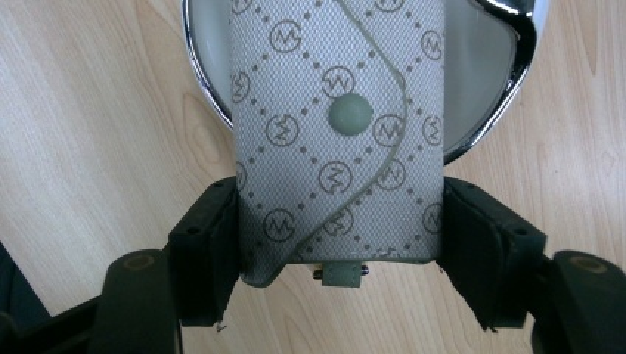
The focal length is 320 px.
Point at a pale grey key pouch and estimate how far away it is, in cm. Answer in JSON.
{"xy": [340, 126], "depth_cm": 7.8}
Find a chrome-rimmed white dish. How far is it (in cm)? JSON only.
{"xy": [205, 89], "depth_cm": 12.4}
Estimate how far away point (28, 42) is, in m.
0.170
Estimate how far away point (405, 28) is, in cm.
7.7
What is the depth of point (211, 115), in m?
0.194
